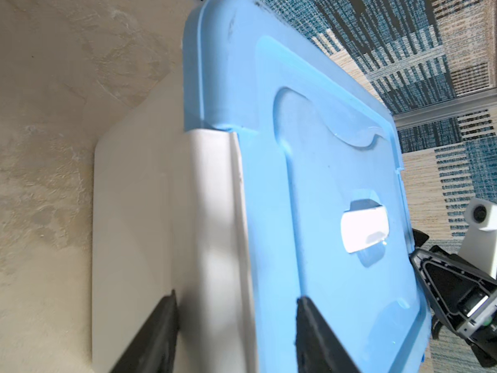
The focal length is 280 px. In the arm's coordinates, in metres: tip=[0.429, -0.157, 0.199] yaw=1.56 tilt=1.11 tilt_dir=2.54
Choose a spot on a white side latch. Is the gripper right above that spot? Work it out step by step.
White side latch: pixel (213, 236)
Going straight down, the gripper lands at: (235, 314)
Offset right in the image ≈ -0.010 m
Offset up in the image ≈ 0.024 m
Image right, in the arm's axes = (cos(yaw), sin(yaw)) = (cos(1.56), sin(1.56)) = (0.011, 1.000)
Image up, in the arm's axes = (-sin(yaw), cos(yaw)) = (-1.000, 0.011)
Move = offset right × image right + offset up × image up = -0.010 × (0.011, 1.000) + 0.024 × (-1.000, 0.011) = (-0.024, -0.010) m
New position = tip + move = (0.429, -0.157) + (-0.024, -0.010) = (0.405, -0.167) m
Length of the move = √((-0.024)² + (-0.010)²) = 0.026 m
Lined up (within 0.02 m)? 0.026 ≥ 0.02, so no
